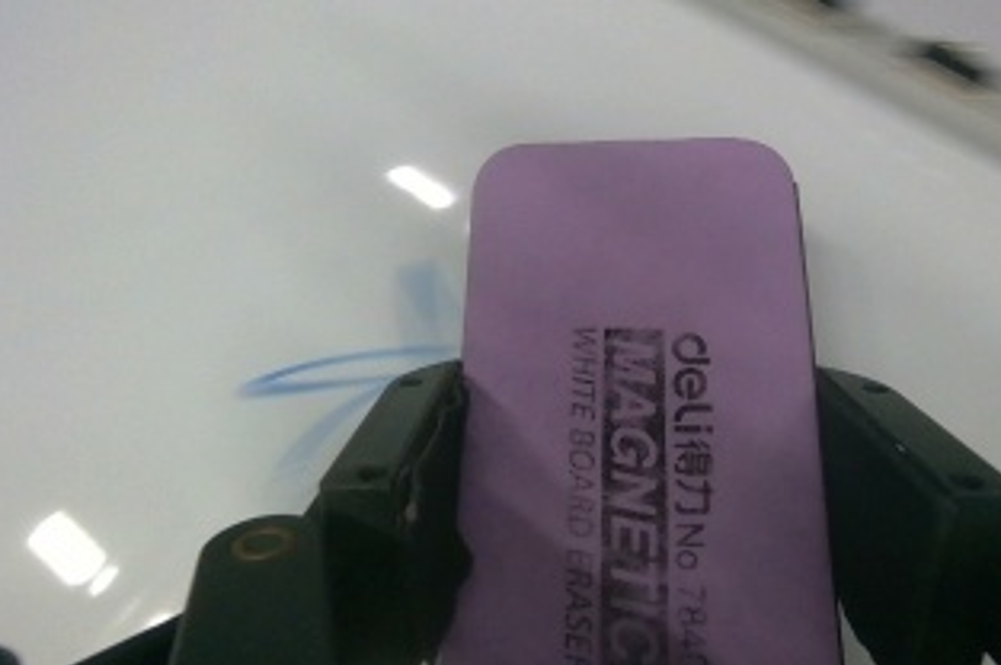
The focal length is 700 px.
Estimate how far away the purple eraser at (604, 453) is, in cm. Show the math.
True size ≈ 4.3 cm
Edge pixels: (465, 453), (817, 453)
Size in pixels = 817 - 465 = 352 px
Depth = focal length * true size / size in pixels = 700 * 4.3 / 352 = 8.6 cm
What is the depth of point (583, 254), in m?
0.091
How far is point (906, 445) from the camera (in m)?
0.073
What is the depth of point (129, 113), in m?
0.149
